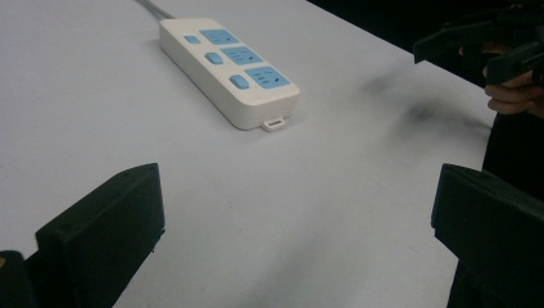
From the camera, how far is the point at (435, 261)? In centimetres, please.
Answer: Looks like 20.1 centimetres.
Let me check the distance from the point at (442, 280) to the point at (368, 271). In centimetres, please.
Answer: Approximately 5.6 centimetres.
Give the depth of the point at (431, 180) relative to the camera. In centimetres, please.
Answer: It's roughly 26.9 centimetres from the lens.
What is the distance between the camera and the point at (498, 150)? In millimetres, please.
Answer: Its depth is about 350 millimetres.
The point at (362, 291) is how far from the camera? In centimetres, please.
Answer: Close to 17.1 centimetres.
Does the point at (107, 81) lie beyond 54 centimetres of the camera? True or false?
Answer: false
